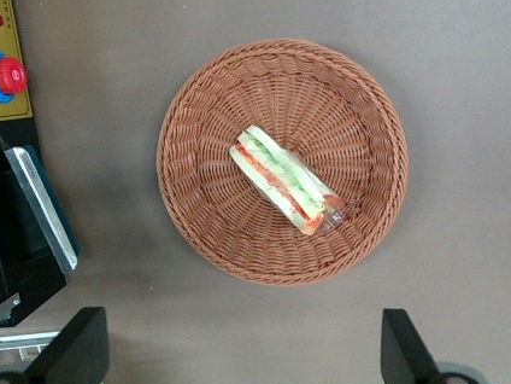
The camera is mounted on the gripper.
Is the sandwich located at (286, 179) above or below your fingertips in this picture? above
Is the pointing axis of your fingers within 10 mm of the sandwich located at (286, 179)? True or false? false
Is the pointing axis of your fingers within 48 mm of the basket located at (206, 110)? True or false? false
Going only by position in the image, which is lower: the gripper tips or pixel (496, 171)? the gripper tips
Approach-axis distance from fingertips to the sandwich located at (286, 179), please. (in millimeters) 342 mm
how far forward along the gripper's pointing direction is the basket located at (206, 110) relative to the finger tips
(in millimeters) 424 mm
